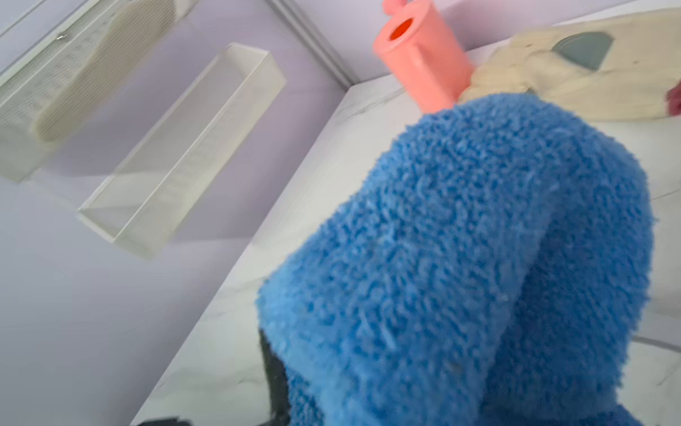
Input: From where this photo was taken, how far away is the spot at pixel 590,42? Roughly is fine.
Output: ~35 centimeters
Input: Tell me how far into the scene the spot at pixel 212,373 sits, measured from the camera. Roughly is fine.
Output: ~56 centimeters
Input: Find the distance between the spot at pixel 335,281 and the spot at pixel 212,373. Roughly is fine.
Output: ~55 centimeters
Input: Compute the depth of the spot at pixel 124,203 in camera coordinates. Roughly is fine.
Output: ~63 centimeters
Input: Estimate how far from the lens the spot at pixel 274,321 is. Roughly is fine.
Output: ~8 centimeters
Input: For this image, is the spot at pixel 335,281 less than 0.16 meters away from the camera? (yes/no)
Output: Yes
